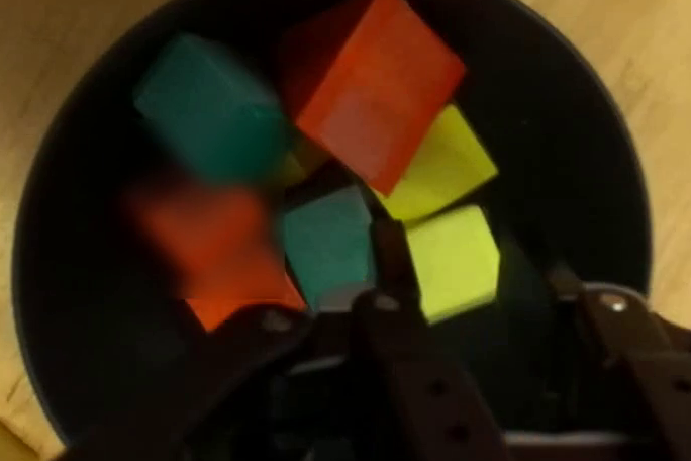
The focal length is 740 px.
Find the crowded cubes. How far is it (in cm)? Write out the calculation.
Position in the image: (382, 90)
Edges: (300, 25), (431, 126)
Size in the image = sqrt((431 - 300)^2 + (126 - 25)^2) = 165 px
True size ≈ 4.4 cm
Distance = focal length * true size / size in the image = 740 * 4.4 / 165 = 19.7 cm
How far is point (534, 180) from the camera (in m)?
0.224
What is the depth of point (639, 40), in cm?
26.1
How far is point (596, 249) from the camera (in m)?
0.211
